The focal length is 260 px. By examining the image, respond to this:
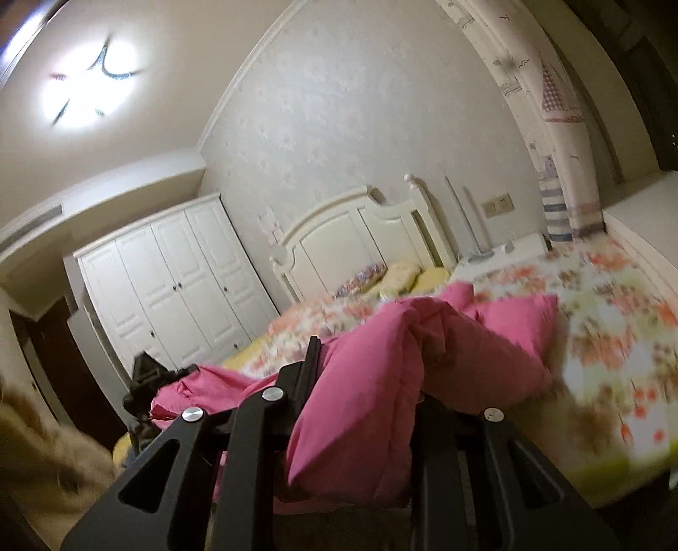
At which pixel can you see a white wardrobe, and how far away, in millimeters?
[169,288], 2030 millimeters

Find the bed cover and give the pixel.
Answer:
(614,318)

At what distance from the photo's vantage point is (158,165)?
211.1cm

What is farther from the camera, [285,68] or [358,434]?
[285,68]

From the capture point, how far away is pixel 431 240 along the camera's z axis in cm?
144.2

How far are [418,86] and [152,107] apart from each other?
2244 mm

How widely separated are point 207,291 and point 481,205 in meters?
2.35

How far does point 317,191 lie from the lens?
5.899 ft

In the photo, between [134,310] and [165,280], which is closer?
[134,310]

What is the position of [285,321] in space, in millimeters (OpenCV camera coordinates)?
(-424, 307, 1943)

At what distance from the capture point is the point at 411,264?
60.05 inches

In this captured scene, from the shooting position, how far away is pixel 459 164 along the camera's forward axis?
1.18 metres

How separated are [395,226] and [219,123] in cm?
208.1

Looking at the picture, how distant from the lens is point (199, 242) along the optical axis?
2.31 meters

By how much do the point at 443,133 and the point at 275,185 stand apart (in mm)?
1383

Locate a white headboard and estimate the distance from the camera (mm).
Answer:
(360, 229), 1676 mm

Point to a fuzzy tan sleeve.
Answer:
(38, 444)

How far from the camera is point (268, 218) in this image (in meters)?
2.24

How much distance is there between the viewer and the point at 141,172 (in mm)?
1970

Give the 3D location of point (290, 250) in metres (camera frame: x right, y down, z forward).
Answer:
(-0.425, -0.250, 2.158)
